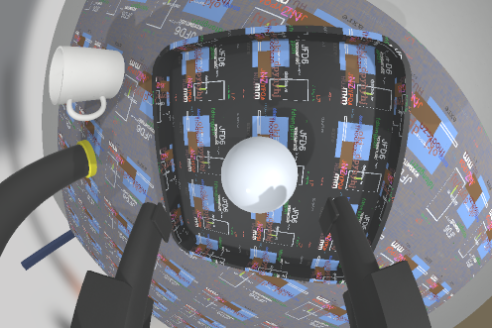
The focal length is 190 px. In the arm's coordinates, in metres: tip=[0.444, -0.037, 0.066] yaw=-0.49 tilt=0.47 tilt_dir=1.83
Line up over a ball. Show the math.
Ball: at (259, 174)
Where the gripper would land: (261, 188)
Error right in the picture ≈ -0.002 m
Error up in the picture ≈ 0.009 m
Picture right, in the arm's axes = (cos(yaw), sin(yaw)) = (cos(-0.49), sin(-0.49)) = (0.882, -0.471)
Picture up, in the arm's axes = (-sin(yaw), cos(yaw)) = (0.471, 0.882)
Move = error right × picture right + error up × picture up = -0.002 × (0.882, -0.471) + 0.009 × (0.471, 0.882) = (0.002, 0.009) m
Target = tip + move = (0.444, -0.037) + (0.002, 0.009) = (0.446, -0.028) m
Length of the move = √(0.002² + 0.009²) = 0.009 m
Lined up to begin with (within 0.02 m)? 0.009 < 0.02, so yes
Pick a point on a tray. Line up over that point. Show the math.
Tray: at (293, 103)
Where the gripper would land: (261, 188)
Error right in the picture ≈ 0.018 m
Error up in the picture ≈ 0.064 m
Picture right, in the arm's axes = (cos(yaw), sin(yaw)) = (cos(-0.49), sin(-0.49)) = (0.882, -0.471)
Picture up, in the arm's axes = (-sin(yaw), cos(yaw)) = (0.471, 0.882)
Move = error right × picture right + error up × picture up = 0.018 × (0.882, -0.471) + 0.064 × (0.471, 0.882) = (0.046, 0.048) m
Target = tip + move = (0.444, -0.037) + (0.046, 0.048) = (0.490, 0.011) m
Length of the move = √(0.046² + 0.048²) = 0.066 m
Lined up to begin with (within 0.02 m)? 0.066 ≥ 0.02, so no
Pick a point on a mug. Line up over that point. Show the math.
Mug: at (84, 77)
Where the gripper would land: (261, 188)
Error right in the picture ≈ -0.245 m
Error up in the picture ≈ 0.130 m
Picture right, in the arm's axes = (cos(yaw), sin(yaw)) = (cos(-0.49), sin(-0.49)) = (0.882, -0.471)
Picture up, in the arm's axes = (-sin(yaw), cos(yaw)) = (0.471, 0.882)
Move = error right × picture right + error up × picture up = -0.245 × (0.882, -0.471) + 0.130 × (0.471, 0.882) = (-0.155, 0.230) m
Target = tip + move = (0.444, -0.037) + (-0.155, 0.230) = (0.289, 0.193) m
Length of the move = √((-0.155)² + 0.230²) = 0.277 m
Lined up to begin with (within 0.02 m)? 0.277 ≥ 0.02, so no
